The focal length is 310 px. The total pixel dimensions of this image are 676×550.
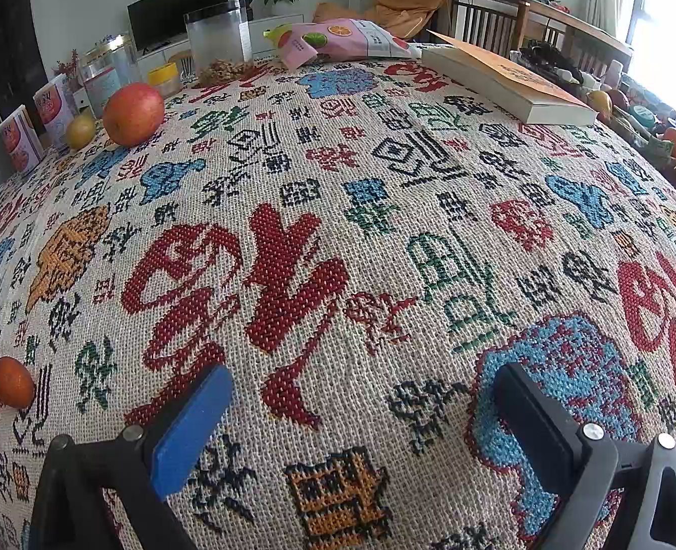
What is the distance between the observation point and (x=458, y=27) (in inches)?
60.59

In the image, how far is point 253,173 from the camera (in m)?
0.192

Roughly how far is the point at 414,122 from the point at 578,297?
0.183 meters

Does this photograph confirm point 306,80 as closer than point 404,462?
No

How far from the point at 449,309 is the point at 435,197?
2.84 inches

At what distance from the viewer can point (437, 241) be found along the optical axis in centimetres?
15.1

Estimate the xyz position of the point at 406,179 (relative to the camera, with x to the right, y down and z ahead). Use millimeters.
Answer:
(42, -59, 183)

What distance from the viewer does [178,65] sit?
185.0 centimetres

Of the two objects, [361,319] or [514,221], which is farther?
[514,221]

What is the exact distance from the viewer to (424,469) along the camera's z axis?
8.9cm

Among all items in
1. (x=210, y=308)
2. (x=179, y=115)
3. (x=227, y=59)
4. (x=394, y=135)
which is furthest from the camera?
(x=227, y=59)

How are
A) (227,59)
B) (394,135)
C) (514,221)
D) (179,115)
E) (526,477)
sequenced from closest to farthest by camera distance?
1. (526,477)
2. (514,221)
3. (394,135)
4. (179,115)
5. (227,59)

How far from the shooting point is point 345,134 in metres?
0.220

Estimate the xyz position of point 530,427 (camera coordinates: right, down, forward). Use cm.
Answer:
(5.8, 4.7, 7.2)

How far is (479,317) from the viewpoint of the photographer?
122 millimetres

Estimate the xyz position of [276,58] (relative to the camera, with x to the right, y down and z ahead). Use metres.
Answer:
(-0.105, -0.345, 0.401)

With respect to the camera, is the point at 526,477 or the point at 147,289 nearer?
the point at 526,477

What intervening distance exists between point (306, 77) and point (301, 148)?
180 mm

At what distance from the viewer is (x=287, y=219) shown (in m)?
0.167

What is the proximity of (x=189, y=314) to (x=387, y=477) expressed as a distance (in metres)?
0.110

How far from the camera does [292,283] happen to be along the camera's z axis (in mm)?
140

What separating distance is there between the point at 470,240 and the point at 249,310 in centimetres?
11.5

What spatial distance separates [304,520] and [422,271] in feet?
0.380
